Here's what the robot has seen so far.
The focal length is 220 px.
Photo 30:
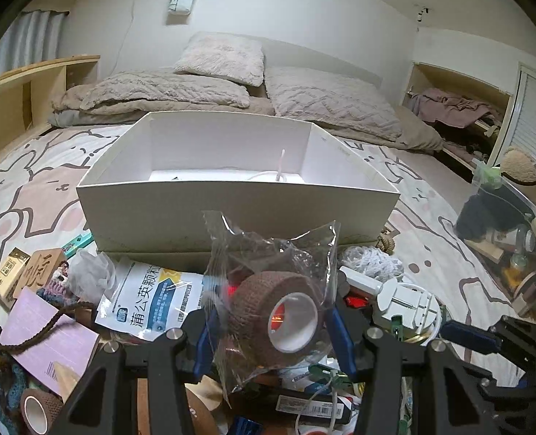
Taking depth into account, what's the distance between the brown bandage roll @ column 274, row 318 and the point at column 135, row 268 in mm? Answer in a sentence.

The distance separating the brown bandage roll @ column 274, row 318 and the point at column 135, row 268 is roughly 138 mm.

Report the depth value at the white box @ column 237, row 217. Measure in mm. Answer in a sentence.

The white box @ column 237, row 217 has a depth from the camera of 181 mm.

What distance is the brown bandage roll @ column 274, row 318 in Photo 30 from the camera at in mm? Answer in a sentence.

The camera sees the brown bandage roll @ column 274, row 318 in Photo 30 at a depth of 92 mm.

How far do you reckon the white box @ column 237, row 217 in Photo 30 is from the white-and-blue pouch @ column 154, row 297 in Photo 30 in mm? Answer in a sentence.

The distance of the white box @ column 237, row 217 in Photo 30 from the white-and-blue pouch @ column 154, row 297 in Photo 30 is about 93 mm.

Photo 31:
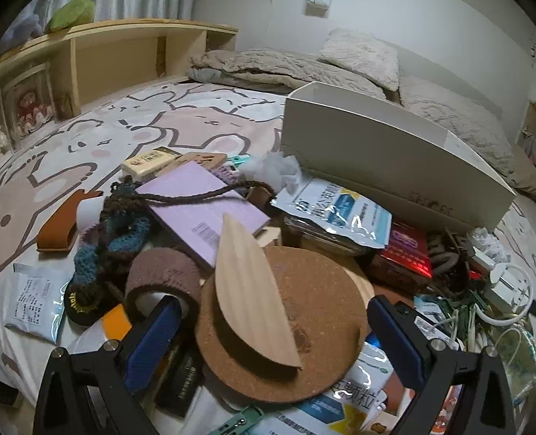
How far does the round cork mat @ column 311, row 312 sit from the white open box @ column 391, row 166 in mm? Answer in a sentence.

The estimated distance from the round cork mat @ column 311, row 312 to the white open box @ column 391, row 166 is 166 mm.

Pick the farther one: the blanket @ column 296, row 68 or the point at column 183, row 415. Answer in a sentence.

Given the blanket @ column 296, row 68 and the point at column 183, row 415, the farther one from the lens is the blanket @ column 296, row 68.

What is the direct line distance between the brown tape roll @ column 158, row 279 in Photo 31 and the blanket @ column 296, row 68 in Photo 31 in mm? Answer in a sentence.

The direct distance between the brown tape roll @ column 158, row 279 in Photo 31 and the blanket @ column 296, row 68 in Photo 31 works out to 917 mm.

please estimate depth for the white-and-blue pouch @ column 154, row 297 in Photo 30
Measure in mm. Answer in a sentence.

The distance from the camera to the white-and-blue pouch @ column 154, row 297 in Photo 30 is 147 mm.

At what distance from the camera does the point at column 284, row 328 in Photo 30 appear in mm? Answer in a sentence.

The range from the camera to the point at column 284, row 328 in Photo 30 is 93 mm.

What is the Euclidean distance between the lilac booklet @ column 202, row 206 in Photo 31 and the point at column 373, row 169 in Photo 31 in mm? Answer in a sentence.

Going straight from the lilac booklet @ column 202, row 206 in Photo 31 to the point at column 373, row 169 in Photo 31 covers 167 mm.

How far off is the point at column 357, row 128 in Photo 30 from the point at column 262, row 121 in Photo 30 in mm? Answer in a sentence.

The straight-line distance between the point at column 262, row 121 in Photo 30 and the point at column 357, row 128 in Photo 30 is 685 mm.

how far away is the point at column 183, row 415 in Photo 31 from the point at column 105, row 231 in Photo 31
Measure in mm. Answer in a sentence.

Measured point to point, the point at column 105, row 231 in Photo 31 and the point at column 183, row 415 in Photo 31 are 124 mm apart.

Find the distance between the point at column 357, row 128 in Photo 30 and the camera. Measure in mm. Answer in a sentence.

The point at column 357, row 128 in Photo 30 is at a depth of 888 mm.

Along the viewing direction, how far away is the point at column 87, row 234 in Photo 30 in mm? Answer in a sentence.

Seen from the camera, the point at column 87, row 234 in Photo 30 lies at a depth of 235 mm.

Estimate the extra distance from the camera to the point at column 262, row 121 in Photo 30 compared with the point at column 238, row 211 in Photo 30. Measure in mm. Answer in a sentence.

The offset in depth of the point at column 262, row 121 in Photo 30 relative to the point at column 238, row 211 in Photo 30 is 207 mm.

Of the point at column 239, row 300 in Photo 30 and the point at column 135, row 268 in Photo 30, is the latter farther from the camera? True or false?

True

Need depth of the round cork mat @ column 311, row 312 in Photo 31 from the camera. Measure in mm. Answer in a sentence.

The range from the camera to the round cork mat @ column 311, row 312 in Photo 31 is 119 mm.

